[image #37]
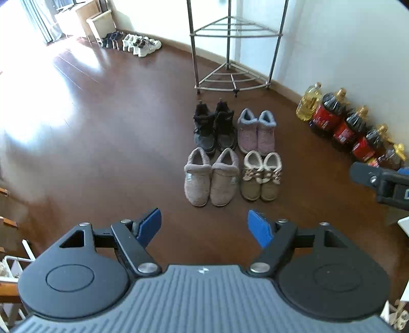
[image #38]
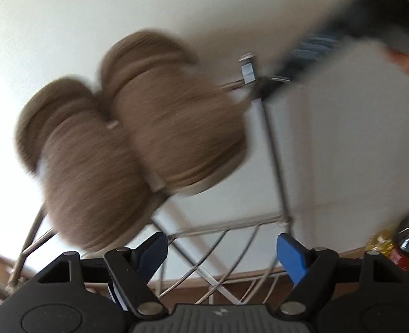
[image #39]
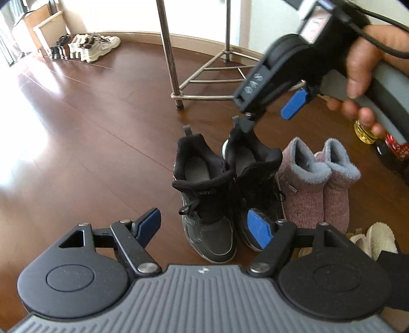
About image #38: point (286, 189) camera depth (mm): 590
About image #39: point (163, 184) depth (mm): 503
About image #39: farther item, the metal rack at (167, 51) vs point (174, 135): point (174, 135)
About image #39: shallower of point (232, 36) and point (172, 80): point (172, 80)
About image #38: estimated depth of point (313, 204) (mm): 625
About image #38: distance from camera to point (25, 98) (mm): 440
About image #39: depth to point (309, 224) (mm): 377
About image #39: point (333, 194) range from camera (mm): 378
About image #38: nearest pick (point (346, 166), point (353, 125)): point (353, 125)
